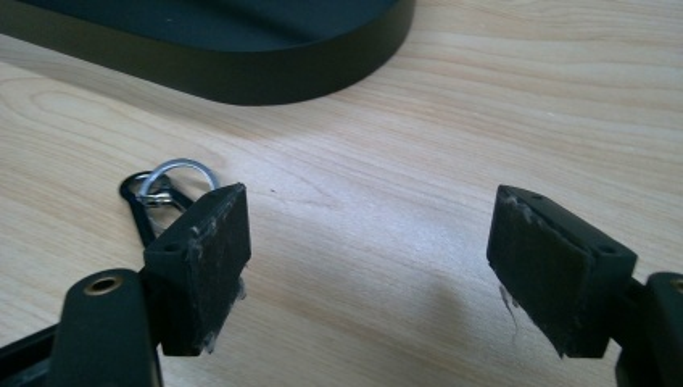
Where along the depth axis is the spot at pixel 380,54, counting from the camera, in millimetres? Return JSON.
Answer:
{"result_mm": 159}
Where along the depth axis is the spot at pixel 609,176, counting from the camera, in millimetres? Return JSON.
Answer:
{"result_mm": 137}
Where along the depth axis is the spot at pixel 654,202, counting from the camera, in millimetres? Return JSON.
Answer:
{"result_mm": 131}
